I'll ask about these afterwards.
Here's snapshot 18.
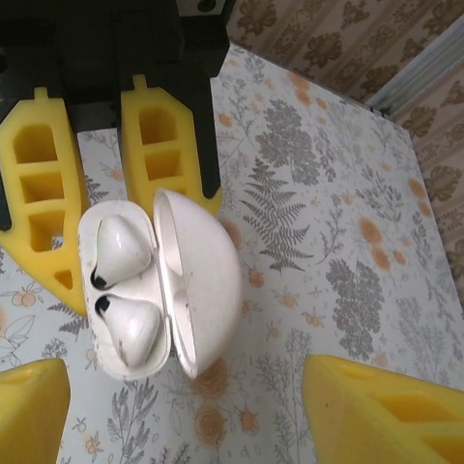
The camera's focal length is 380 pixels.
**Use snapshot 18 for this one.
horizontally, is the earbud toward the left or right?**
left

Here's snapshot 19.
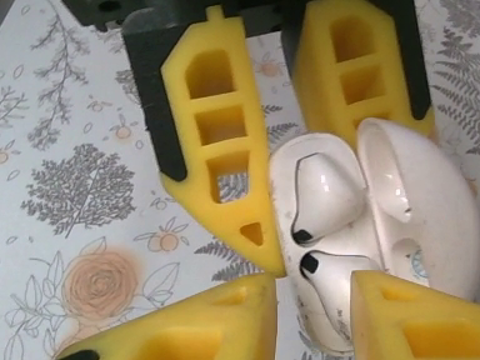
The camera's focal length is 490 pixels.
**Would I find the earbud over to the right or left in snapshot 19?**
right

